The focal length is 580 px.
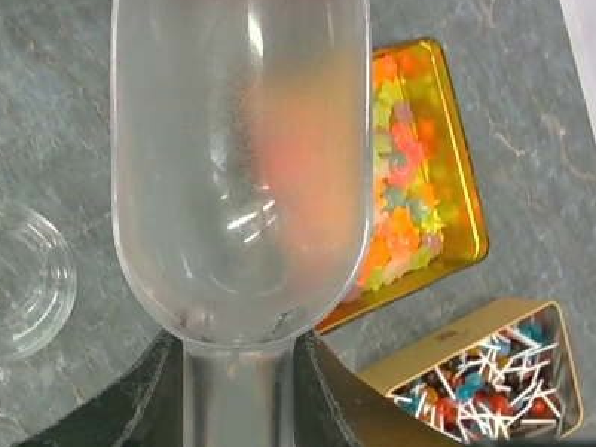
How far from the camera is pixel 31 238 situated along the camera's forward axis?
33.5cm

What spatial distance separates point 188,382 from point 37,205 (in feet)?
0.849

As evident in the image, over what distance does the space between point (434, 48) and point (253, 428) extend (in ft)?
1.196

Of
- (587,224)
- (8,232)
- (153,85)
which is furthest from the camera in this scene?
(587,224)

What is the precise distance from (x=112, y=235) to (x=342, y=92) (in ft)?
0.861

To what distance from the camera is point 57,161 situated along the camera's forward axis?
0.345 metres

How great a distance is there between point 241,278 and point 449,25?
443 millimetres

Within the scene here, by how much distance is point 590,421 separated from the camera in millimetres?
585

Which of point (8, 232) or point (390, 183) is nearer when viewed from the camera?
point (8, 232)

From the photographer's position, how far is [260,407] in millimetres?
127

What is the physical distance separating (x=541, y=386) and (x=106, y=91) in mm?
433

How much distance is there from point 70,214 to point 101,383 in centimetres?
10.8

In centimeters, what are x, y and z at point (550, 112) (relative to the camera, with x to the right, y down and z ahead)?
(23.5, -10.4, 57.0)

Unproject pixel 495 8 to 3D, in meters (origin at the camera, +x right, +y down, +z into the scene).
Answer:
(0.174, -0.190, 0.539)

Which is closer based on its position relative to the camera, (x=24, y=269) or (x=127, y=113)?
(x=127, y=113)

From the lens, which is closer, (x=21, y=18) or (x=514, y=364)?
(x=21, y=18)

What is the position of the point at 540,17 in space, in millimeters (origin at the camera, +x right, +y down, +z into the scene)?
(223, -191, 567)

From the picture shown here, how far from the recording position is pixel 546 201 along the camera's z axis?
1.845ft

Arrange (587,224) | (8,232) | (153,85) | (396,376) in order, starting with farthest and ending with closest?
1. (587,224)
2. (396,376)
3. (8,232)
4. (153,85)

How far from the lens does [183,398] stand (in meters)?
0.117

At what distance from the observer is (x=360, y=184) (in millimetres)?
137

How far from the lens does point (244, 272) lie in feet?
0.427

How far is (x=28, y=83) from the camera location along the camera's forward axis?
1.112 ft
